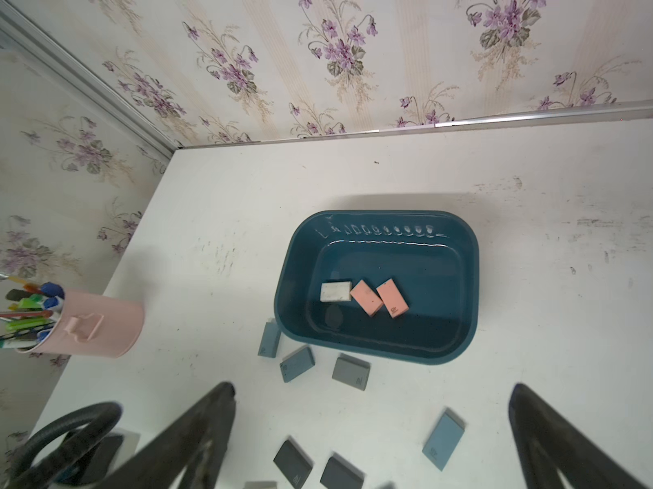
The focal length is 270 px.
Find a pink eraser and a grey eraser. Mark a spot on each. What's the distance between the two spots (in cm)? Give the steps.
Pink eraser: at (392, 298), depth ≈ 36.2 cm
Grey eraser: at (299, 362), depth ≈ 37.0 cm
Offset across the image ≈ 14.9 cm
Depth offset = 37.0 - 36.2 = 0.8 cm
Straight-line distance = sqrt(offset across the image^2 + depth offset^2) = sqrt(14.9^2 + 0.8^2) = 14.9 cm
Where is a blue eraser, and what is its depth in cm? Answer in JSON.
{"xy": [446, 435], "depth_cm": 29.4}
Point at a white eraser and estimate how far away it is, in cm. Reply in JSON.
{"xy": [335, 291], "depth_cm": 39.1}
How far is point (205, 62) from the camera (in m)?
0.48
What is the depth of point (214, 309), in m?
0.46
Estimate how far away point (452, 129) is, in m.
0.47
